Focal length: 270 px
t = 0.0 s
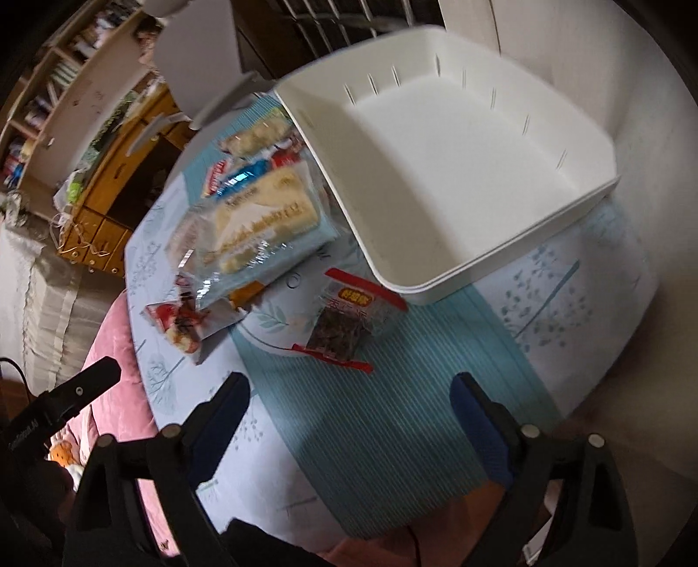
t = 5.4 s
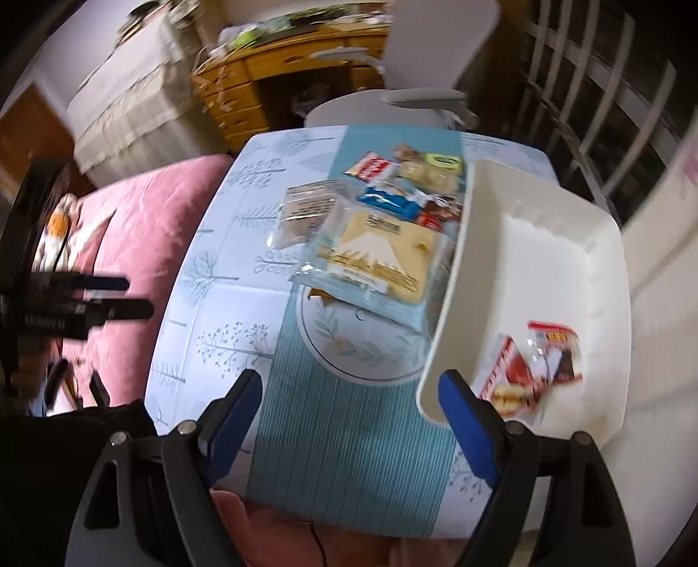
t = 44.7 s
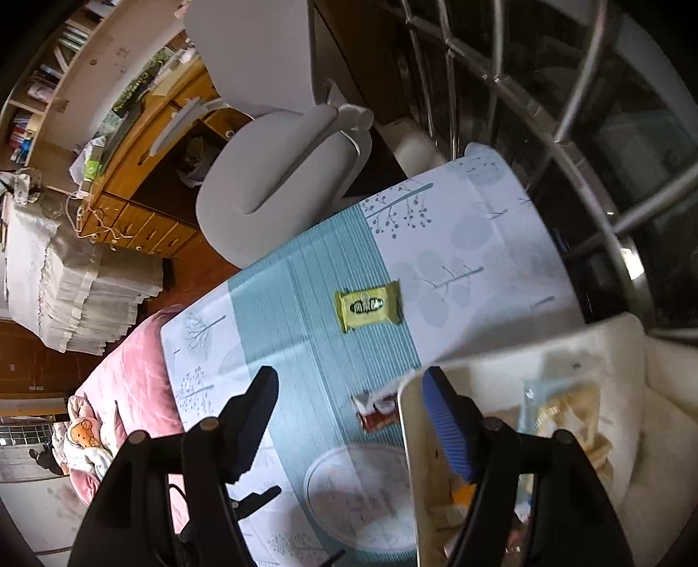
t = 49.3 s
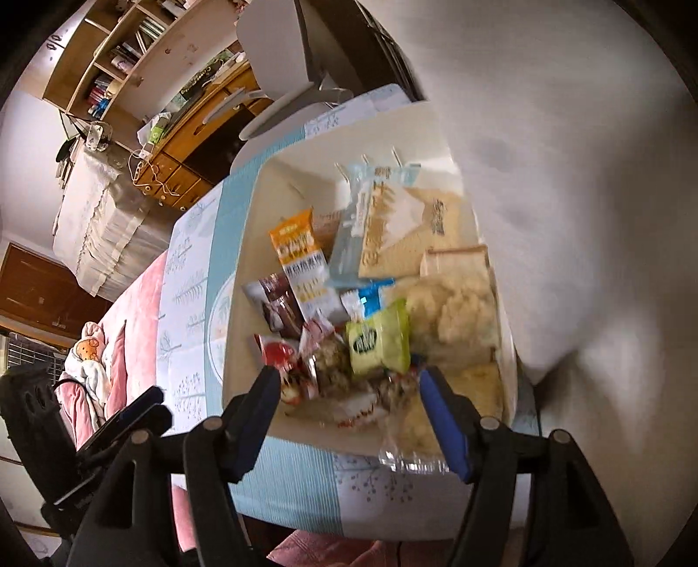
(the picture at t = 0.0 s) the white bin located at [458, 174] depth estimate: 245 millimetres
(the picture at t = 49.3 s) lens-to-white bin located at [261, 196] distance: 297 millimetres
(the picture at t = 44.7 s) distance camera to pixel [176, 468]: 61 millimetres
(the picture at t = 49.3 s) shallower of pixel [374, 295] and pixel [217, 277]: Pixel [374, 295]
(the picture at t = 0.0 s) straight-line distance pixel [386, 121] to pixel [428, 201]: 141 millimetres
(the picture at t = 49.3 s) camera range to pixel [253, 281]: 266 millimetres
